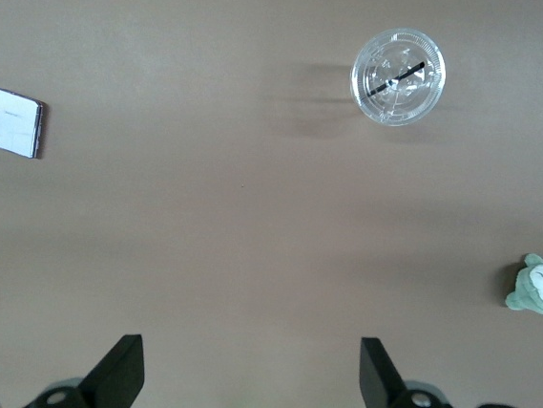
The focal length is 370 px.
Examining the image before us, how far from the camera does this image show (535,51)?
0.504m

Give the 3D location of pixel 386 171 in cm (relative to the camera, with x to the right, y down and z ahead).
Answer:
(17.4, -4.9, 55.4)

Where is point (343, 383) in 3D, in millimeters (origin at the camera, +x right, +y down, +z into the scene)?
(126, 317, 640)

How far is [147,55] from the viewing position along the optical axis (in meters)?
0.536

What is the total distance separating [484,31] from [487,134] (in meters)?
0.141

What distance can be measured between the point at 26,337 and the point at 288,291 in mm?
475

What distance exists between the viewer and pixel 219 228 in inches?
23.19

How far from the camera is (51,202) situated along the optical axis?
59.5 centimetres

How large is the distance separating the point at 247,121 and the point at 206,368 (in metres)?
0.431

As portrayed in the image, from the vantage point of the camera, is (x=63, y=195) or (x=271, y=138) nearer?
(x=271, y=138)

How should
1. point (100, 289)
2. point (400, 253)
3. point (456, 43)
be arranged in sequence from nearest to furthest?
1. point (456, 43)
2. point (400, 253)
3. point (100, 289)

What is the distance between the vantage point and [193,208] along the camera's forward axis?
0.584m

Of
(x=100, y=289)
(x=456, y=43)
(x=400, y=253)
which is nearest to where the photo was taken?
(x=456, y=43)

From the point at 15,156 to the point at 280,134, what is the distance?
413 mm

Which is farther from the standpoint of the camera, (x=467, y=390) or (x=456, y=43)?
(x=467, y=390)

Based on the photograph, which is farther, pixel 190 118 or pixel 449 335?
pixel 449 335

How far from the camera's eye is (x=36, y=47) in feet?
1.780

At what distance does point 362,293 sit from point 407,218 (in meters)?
0.144

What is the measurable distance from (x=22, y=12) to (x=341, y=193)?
20.72 inches

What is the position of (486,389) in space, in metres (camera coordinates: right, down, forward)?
(0.377, 0.325, 0.627)

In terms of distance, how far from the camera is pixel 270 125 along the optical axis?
54.8 cm

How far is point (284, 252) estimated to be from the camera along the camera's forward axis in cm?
59.2

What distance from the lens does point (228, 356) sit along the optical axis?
64.1cm
